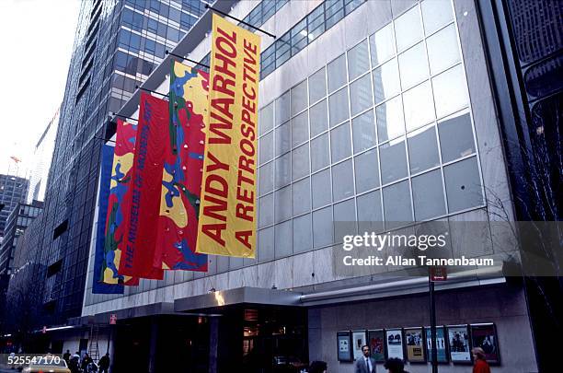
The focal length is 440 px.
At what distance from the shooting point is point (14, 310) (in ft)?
220

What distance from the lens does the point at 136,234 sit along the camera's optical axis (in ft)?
75.8

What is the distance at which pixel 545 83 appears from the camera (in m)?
12.8

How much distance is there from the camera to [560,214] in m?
11.4

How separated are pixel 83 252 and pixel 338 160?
137 feet

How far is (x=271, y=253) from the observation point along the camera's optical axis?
21109 millimetres

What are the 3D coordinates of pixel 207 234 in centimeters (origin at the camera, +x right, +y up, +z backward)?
(-282, -182, -1673)

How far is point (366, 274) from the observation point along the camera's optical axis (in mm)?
16094

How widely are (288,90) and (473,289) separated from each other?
1412 centimetres

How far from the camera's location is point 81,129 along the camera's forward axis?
7038 centimetres

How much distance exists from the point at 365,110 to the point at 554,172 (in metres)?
8.07

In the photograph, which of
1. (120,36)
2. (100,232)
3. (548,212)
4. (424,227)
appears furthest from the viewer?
(120,36)

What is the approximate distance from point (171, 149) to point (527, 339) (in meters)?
16.5

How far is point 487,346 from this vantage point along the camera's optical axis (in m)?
12.5

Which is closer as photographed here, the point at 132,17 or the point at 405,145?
the point at 405,145

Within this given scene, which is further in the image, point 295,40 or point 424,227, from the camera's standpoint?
point 295,40

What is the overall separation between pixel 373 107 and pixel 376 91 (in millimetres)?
667

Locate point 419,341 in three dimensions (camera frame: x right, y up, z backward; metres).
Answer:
(4.50, -5.06, -14.39)

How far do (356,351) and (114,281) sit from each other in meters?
17.8

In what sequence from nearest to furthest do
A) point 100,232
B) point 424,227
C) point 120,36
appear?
1. point 424,227
2. point 100,232
3. point 120,36

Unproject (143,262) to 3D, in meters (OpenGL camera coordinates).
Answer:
(-6.88, -3.82, -21.98)

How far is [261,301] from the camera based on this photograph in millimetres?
16953

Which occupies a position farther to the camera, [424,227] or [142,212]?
[142,212]
